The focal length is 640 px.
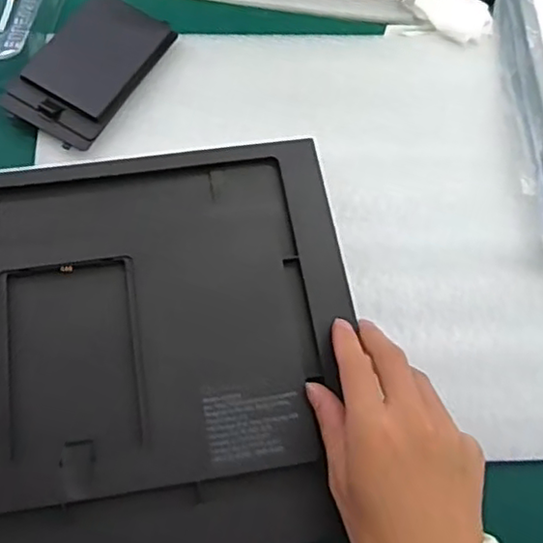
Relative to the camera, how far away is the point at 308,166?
0.446 m

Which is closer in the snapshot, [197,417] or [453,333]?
[197,417]

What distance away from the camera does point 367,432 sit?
0.338m

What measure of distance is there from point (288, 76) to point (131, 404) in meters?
0.285

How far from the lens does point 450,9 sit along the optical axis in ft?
1.736

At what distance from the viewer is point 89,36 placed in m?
0.474

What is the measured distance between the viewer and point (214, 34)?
1.652 ft

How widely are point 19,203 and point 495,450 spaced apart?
13.55 inches

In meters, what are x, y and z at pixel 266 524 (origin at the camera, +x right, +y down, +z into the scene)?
(-0.005, 0.141, 0.384)

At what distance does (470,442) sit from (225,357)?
14.1 cm

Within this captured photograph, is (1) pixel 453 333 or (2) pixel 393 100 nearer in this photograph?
(1) pixel 453 333

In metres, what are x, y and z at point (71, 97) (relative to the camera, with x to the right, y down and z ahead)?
(-0.150, -0.131, 0.456)

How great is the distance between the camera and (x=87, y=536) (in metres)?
0.364

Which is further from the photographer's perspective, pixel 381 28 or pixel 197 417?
pixel 381 28

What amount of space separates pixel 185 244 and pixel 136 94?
14.1 cm

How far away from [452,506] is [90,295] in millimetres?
233

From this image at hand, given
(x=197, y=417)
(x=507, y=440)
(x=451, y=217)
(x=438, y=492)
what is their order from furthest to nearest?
(x=451, y=217) > (x=507, y=440) > (x=197, y=417) > (x=438, y=492)

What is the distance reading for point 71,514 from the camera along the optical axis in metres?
0.364

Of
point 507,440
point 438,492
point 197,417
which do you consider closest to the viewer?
point 438,492

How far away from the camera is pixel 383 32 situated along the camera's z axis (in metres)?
0.535

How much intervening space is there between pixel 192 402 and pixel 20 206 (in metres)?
0.172

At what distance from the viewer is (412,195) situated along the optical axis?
0.483 m

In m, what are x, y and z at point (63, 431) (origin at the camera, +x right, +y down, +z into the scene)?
(-0.122, 0.091, 0.377)
